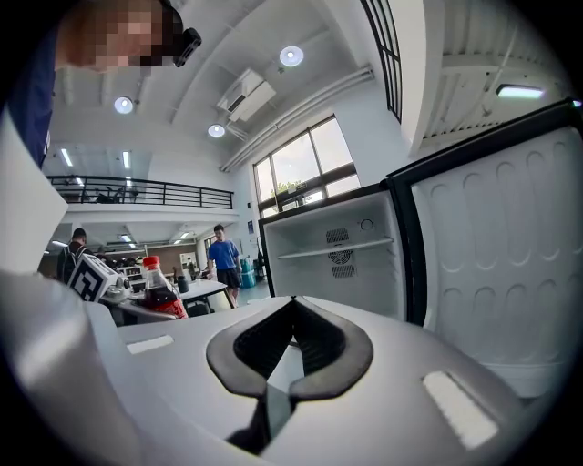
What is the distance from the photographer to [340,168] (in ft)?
10.610

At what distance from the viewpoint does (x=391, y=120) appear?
212.2cm

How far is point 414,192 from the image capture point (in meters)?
0.191

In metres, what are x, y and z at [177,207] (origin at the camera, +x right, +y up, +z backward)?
(-3.607, 0.722, -3.526)

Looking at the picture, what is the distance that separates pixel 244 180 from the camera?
4.875m

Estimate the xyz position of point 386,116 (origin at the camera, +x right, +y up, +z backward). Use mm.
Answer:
(2077, 2554, -2156)

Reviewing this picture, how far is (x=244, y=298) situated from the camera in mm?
3123

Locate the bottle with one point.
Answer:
(161, 288)

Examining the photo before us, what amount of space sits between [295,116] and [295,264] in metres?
4.503

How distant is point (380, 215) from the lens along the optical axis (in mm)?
434

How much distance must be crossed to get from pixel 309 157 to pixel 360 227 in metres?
3.873

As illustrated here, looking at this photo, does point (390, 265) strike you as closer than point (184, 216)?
Yes

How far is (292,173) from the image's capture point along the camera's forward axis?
4074 mm

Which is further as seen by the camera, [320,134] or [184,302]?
[320,134]

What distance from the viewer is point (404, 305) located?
23.8 centimetres

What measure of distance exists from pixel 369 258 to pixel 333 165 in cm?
349.2

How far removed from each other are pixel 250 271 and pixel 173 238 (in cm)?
385.2

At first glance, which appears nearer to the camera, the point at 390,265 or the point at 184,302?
the point at 390,265
